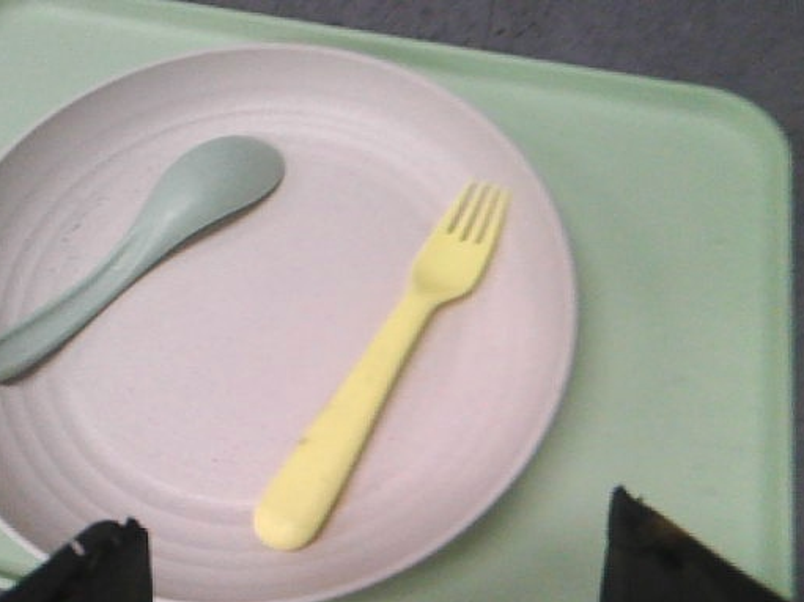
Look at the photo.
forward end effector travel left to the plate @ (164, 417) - 155 millimetres
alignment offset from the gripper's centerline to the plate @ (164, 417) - Left: 73 millimetres, then down: 47 millimetres
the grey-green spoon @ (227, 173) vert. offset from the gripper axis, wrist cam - Up: 32 millimetres
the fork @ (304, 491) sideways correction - Left: 21 millimetres
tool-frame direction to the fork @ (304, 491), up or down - Down
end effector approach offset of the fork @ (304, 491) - 125 millimetres
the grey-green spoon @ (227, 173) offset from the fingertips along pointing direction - 216 millimetres
